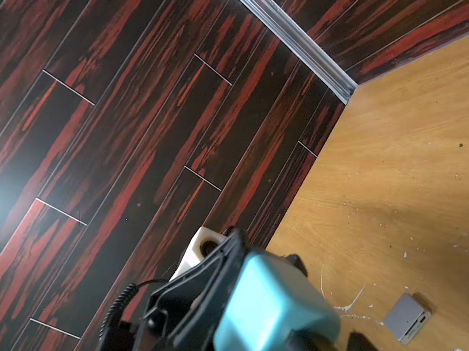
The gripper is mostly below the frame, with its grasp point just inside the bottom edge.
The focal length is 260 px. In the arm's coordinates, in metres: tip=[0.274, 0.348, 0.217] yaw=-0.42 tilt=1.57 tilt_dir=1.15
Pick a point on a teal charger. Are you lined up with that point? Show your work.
Teal charger: pixel (272, 325)
Spot straight below the gripper: (255, 349)
Error right in the picture ≈ 0.022 m
Error up in the picture ≈ -0.010 m, after correcting for the viewing angle (in raw pixels, the point is above the landing spot)
Picture right, in the arm's axes = (cos(yaw), sin(yaw)) = (cos(-0.42), sin(-0.42)) = (0.913, -0.408)
Picture up, in the arm's axes = (-sin(yaw), cos(yaw)) = (0.408, 0.913)
Move = error right × picture right + error up × picture up = 0.022 × (0.913, -0.408) + (-0.010) × (0.408, 0.913) = (0.016, -0.018) m
Target = tip + move = (0.274, 0.348) + (0.016, -0.018) = (0.290, 0.330) m
Length of the move = √(0.016² + (-0.018)²) = 0.024 m
Lined up (within 0.02 m)? 0.024 ≥ 0.02, so no
